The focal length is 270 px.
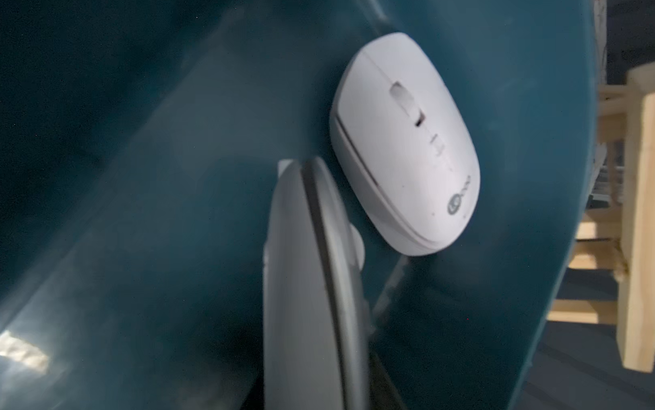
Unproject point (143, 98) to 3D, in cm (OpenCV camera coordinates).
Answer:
(-5.1, -2.7, 7.5)

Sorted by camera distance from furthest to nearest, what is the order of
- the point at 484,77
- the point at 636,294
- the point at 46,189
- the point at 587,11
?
the point at 636,294 → the point at 484,77 → the point at 587,11 → the point at 46,189

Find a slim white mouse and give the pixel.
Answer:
(309, 310)

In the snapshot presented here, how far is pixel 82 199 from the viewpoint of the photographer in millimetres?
71

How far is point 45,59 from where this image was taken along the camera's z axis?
2.49 inches

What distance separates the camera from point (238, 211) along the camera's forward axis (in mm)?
95

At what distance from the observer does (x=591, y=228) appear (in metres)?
0.17

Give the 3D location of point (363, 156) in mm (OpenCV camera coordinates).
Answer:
(12, -16, 96)

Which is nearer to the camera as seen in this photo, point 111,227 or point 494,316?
point 111,227

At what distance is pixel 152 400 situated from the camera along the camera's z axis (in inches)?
3.47

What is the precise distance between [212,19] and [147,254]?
0.225 feet

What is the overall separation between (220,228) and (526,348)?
4.95 inches

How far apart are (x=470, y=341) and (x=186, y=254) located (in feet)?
0.39

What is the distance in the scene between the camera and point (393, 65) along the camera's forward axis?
93mm

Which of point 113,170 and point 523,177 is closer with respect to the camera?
point 113,170

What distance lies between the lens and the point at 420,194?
0.10 metres

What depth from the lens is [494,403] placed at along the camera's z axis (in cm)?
10.3

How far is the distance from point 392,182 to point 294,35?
0.06 meters
